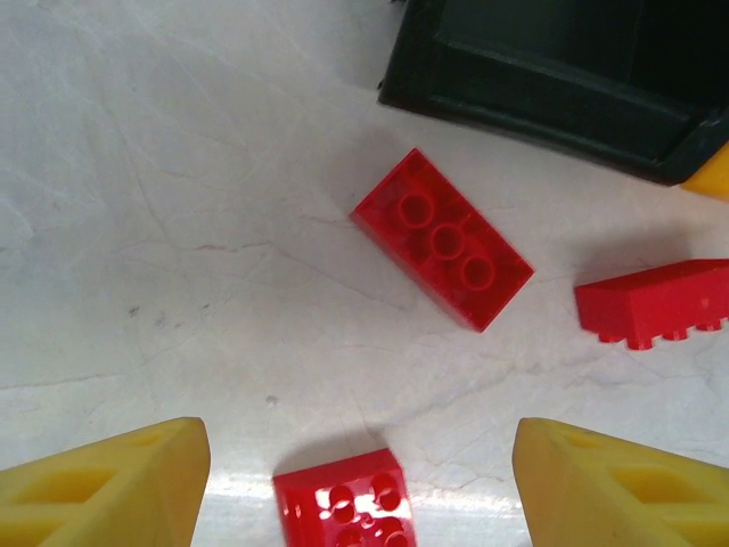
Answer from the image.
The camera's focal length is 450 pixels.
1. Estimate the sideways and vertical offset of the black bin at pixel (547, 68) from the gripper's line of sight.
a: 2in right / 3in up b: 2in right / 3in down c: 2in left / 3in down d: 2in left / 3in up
a
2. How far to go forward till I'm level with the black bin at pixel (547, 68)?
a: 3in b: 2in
a
